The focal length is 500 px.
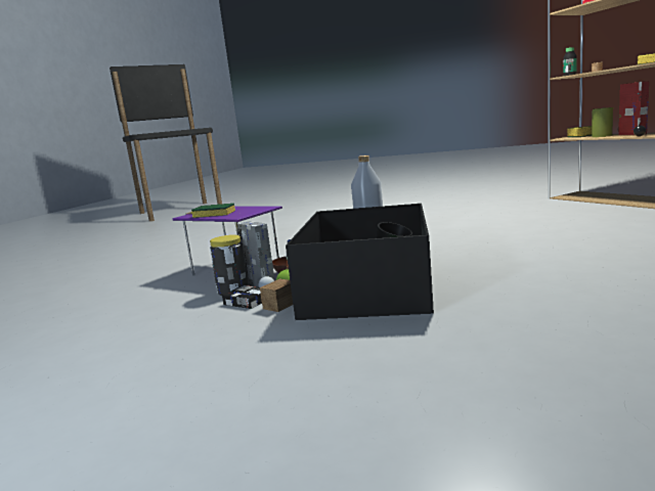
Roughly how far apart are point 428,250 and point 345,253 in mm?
171

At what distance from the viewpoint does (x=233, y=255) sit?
4.192 ft

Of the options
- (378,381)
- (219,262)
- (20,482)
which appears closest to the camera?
(20,482)

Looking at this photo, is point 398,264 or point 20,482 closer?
point 20,482

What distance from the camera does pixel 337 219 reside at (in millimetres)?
1424

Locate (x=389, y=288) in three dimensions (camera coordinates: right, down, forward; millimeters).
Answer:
(130, 92, 1040)

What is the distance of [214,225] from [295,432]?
1792 millimetres

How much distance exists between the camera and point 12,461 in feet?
2.292

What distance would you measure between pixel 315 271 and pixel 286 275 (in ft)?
0.666

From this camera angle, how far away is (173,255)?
184.7cm

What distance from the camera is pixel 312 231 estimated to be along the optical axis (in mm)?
1325

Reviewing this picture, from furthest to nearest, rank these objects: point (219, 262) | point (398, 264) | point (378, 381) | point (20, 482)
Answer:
point (219, 262)
point (398, 264)
point (378, 381)
point (20, 482)

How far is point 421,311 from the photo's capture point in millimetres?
1042

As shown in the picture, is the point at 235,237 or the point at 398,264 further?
the point at 235,237

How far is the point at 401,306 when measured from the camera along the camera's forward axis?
104.6 centimetres

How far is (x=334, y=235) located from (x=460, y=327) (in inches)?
22.41

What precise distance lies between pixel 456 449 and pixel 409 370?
0.211 meters

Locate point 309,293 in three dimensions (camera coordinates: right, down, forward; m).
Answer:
(-0.038, 0.102, 1.068)

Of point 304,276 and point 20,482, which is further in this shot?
point 304,276

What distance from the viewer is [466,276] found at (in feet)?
4.096

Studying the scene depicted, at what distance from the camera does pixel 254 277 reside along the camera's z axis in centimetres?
133.8

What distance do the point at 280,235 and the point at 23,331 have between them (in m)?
0.974

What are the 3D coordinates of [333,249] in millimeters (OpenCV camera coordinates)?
(12, 8, 1036)
